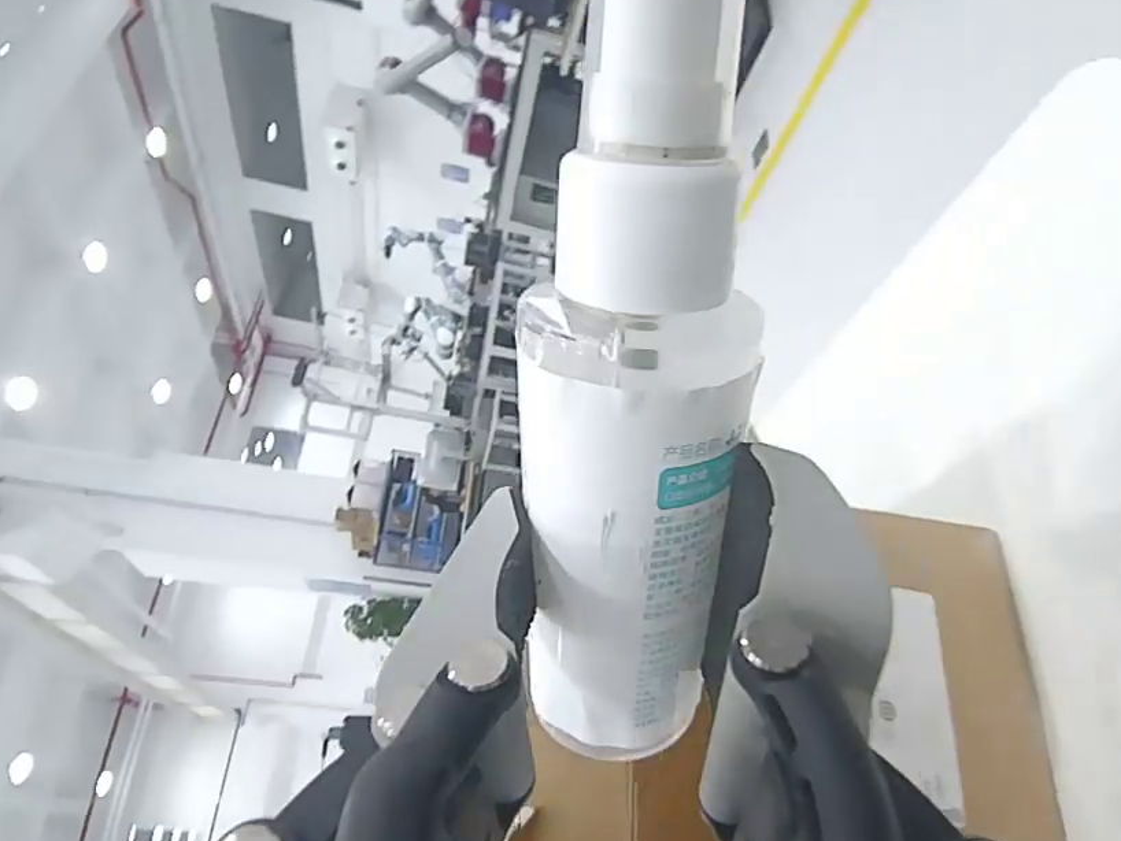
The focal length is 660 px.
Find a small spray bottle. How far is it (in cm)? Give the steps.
Position in the image: (636, 351)
Edges: (519, 318), (761, 332)
Apparent size = sqrt((761 - 519)^2 + (332 - 318)^2) = 242 px
Actual size: about 3.4 cm
Distance = focal length * actual size / apparent size = 660 * 3.4 / 242 = 9.3 cm
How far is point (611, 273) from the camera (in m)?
0.085
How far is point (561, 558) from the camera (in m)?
0.111
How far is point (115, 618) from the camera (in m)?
5.625
